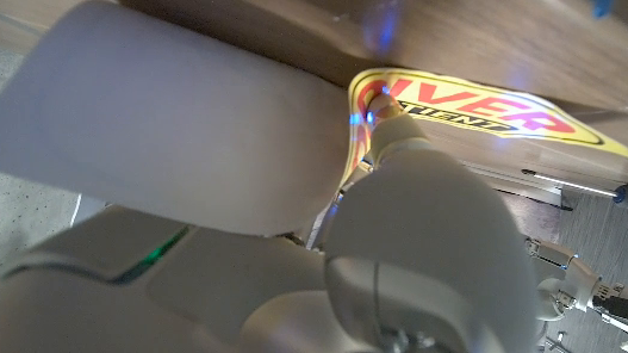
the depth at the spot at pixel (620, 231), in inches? It's about 60.9 inches away.
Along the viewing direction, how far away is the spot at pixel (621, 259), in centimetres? Looks like 152.8 centimetres.
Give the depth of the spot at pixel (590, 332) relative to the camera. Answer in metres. 1.616 metres or so.
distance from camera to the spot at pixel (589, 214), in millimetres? The spot at pixel (589, 214) sits about 1670 millimetres away.
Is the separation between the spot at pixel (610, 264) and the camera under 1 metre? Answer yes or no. no
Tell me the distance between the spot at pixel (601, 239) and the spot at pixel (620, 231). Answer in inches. The distance is about 3.8 inches.
